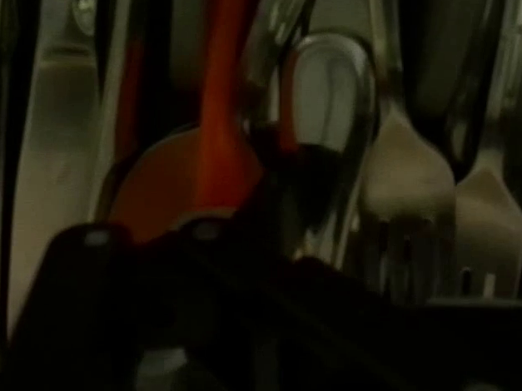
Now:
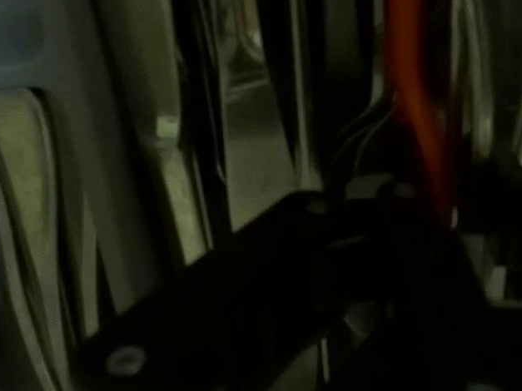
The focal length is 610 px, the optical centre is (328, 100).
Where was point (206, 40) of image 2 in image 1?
out of view
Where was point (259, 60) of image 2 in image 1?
[87, 36]
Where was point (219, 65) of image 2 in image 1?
[42, 28]
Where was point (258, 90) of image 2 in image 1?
[77, 70]
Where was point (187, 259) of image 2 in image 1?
out of view
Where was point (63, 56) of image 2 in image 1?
out of view
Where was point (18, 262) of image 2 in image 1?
out of view
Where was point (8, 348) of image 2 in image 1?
out of view
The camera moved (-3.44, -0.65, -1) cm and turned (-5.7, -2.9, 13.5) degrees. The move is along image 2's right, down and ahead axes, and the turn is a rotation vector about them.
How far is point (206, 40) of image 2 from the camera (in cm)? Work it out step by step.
In image 1: out of view, so can't triangulate
Estimated depth: about 15.0 cm
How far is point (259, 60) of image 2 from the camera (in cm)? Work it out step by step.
In image 1: (87, 36)
Lens distortion: small
Corrected for the turn = (87, 36) rotated by (5.7, 2.9, -13.5) degrees = (104, 31)
Disparity in x = 104 - 259 = -155 px
Pixels from centre = 104 - 328 = -224 px
Depth = (focal length * move right - pixels from centre * move ahead) / disparity = (610 * (-3.44) - (-224) * (-1)) / (-155) = (-2098.4 - 224) / (-155) = -2322.4 / (-155) = 15.0 cm
